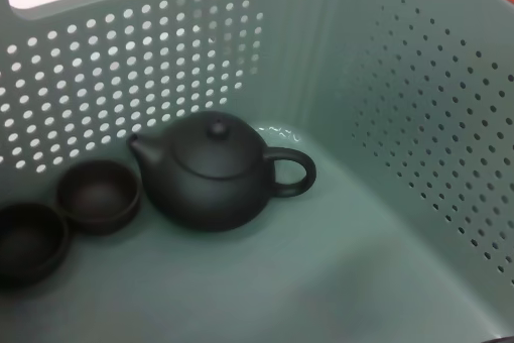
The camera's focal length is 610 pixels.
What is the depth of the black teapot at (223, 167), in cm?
37.4
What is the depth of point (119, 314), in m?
0.336
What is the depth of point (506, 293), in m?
0.356
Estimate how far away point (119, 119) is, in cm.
36.5
